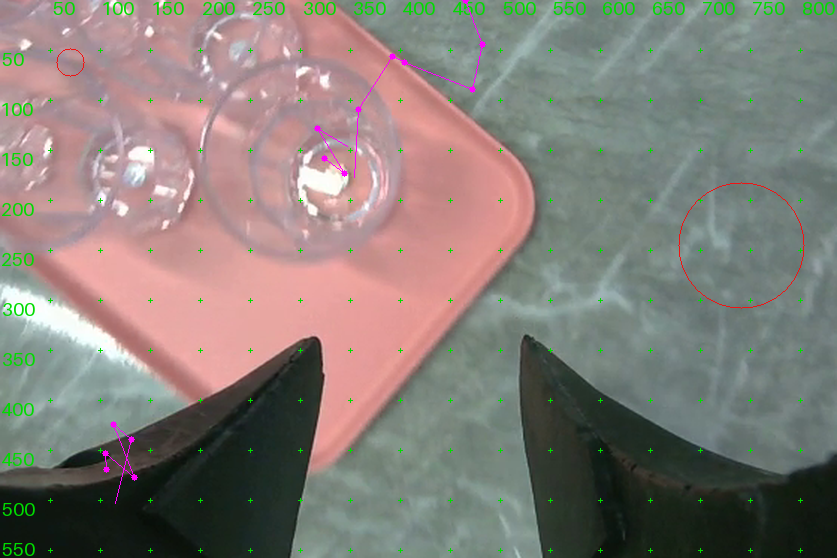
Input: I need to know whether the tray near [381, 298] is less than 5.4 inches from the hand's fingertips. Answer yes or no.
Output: no
